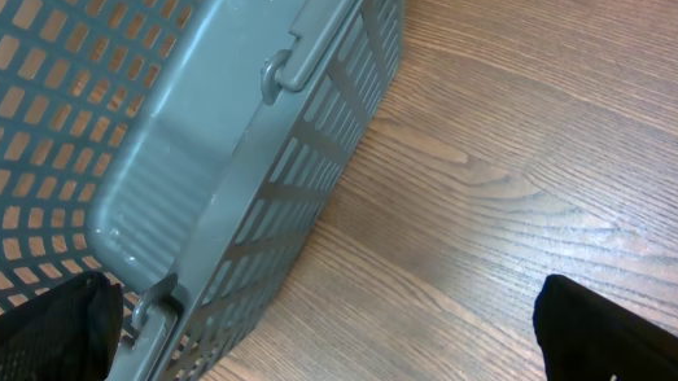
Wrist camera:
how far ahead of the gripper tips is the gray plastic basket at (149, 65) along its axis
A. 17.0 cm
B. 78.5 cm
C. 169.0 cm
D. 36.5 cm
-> D. 36.5 cm
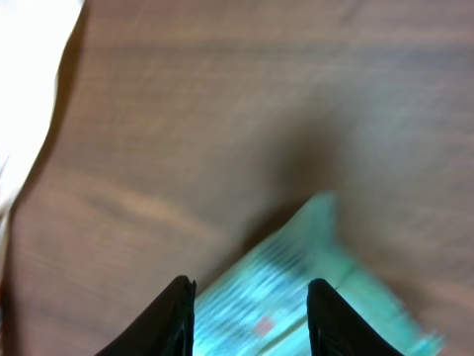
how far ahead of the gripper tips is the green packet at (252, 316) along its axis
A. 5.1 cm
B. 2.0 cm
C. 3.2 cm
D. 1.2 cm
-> C. 3.2 cm
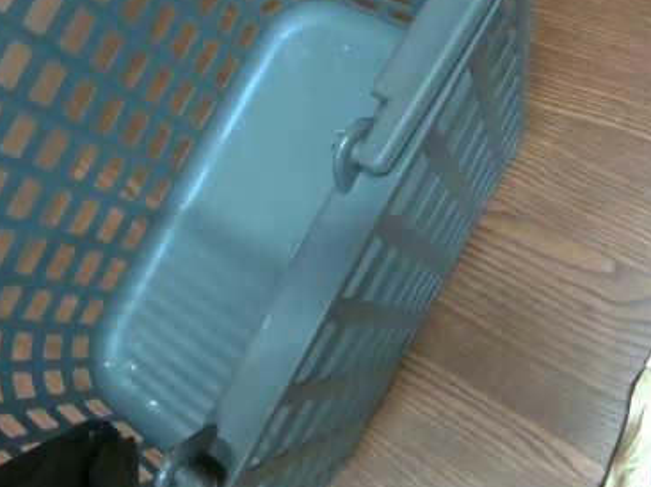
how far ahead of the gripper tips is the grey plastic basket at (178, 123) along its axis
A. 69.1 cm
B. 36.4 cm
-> B. 36.4 cm
